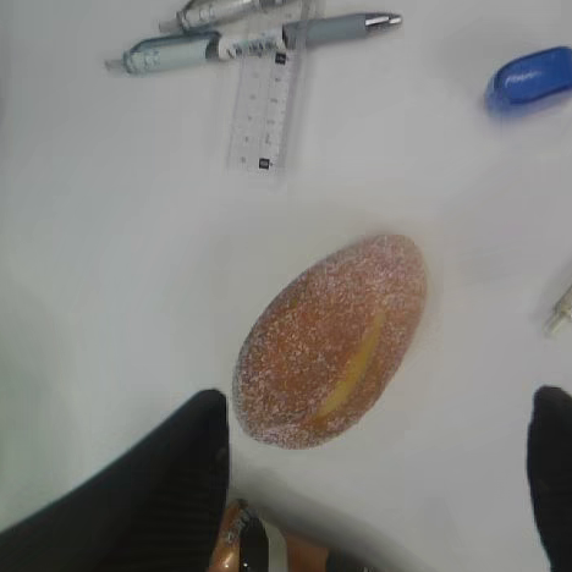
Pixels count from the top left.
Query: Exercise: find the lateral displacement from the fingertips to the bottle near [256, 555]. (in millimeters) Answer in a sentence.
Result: The left/right gap between the gripper fingers and the bottle near [256, 555] measures 53 millimeters left.
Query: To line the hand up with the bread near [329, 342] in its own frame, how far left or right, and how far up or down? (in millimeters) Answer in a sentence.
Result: To center the bread near [329, 342] on the tool axis, the gripper moves 18 millimeters left and 39 millimeters down.
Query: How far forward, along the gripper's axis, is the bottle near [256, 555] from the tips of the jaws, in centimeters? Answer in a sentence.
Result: Measured along the approach axis, the fingertips are short of the bottle near [256, 555] by 11 centimeters.
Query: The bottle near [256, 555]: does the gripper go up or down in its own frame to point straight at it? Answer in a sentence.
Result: In the end effector's frame, pointing straight at the bottle near [256, 555] requires the gripper to move down.
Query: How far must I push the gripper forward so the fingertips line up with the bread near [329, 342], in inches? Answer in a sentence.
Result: The fingertips would draw even with the bread near [329, 342] after a forward move of 4 inches.
